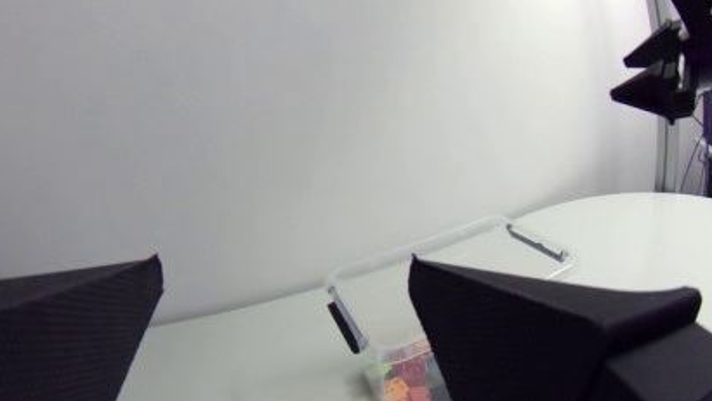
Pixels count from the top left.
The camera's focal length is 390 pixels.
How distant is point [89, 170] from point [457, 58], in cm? Just about 78.0 cm.
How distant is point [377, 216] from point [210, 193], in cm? Just about 34.2 cm.
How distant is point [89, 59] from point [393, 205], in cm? Just about 66.5 cm.
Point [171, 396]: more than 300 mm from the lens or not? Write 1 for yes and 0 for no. 1
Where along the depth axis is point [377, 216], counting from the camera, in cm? Roughly 82.4 cm from the viewpoint.
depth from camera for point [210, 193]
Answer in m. Roughly 0.691 m.
